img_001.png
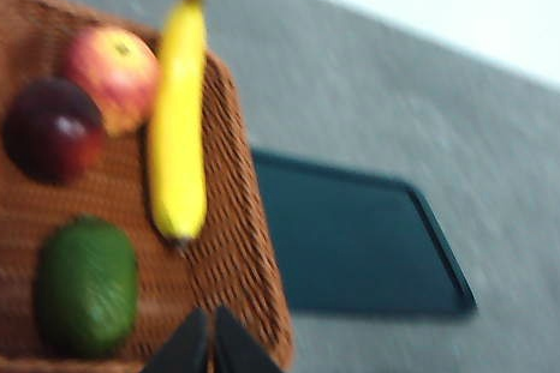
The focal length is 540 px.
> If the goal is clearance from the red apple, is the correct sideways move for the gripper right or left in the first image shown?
right
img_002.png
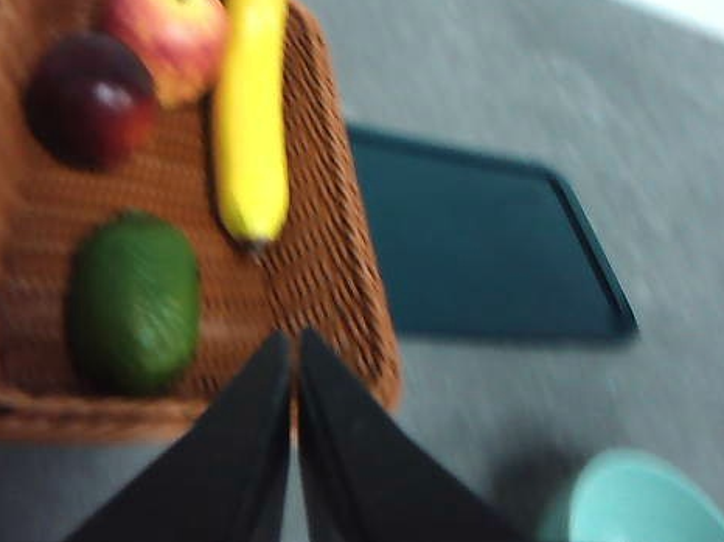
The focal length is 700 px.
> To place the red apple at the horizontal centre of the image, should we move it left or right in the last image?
right
